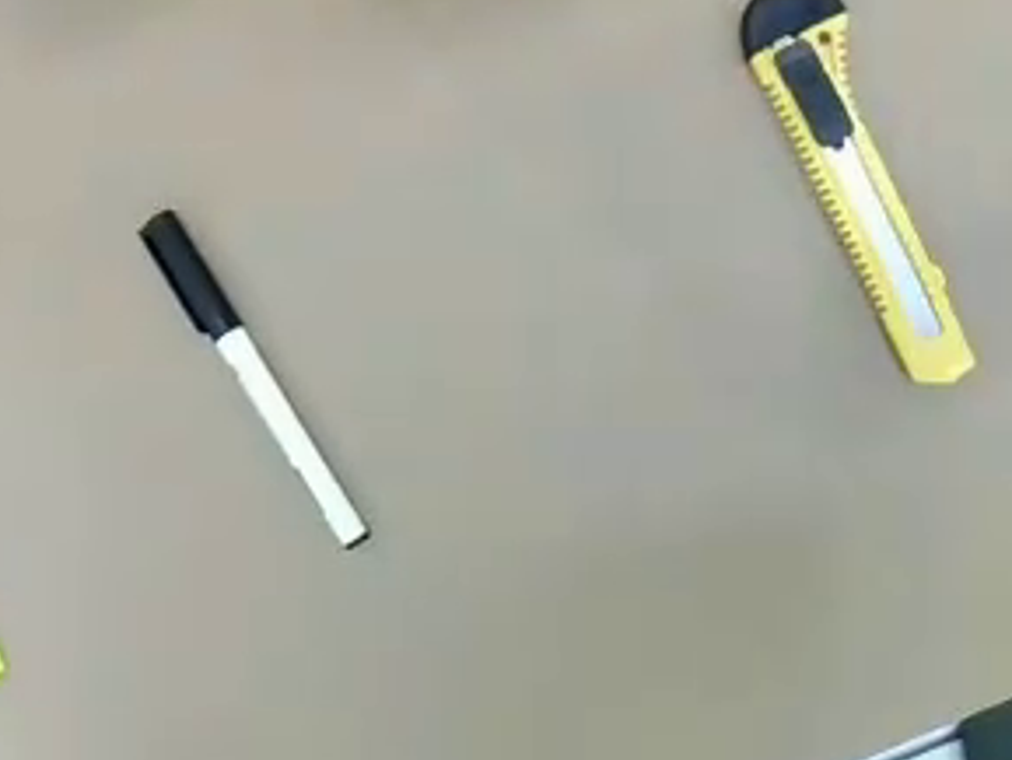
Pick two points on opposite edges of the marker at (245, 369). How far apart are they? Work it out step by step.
True size ≈ 13.8 cm
Opposite edges: (152, 217), (354, 545)
Size in pixels = sqrt((354 - 152)^2 + (545 - 217)^2) = 385 px
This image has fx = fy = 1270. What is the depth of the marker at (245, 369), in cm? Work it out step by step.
Depth = focal length * true size / size in pixels = 1270 * 13.8 / 385 = 45.5 cm
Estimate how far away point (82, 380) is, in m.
0.446
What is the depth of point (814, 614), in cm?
44.0
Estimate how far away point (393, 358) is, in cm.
43.6
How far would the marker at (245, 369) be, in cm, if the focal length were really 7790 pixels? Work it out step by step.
Depth = focal length * true size / size in pixels = 7790 * 13.8 / 385 = 279.2 cm
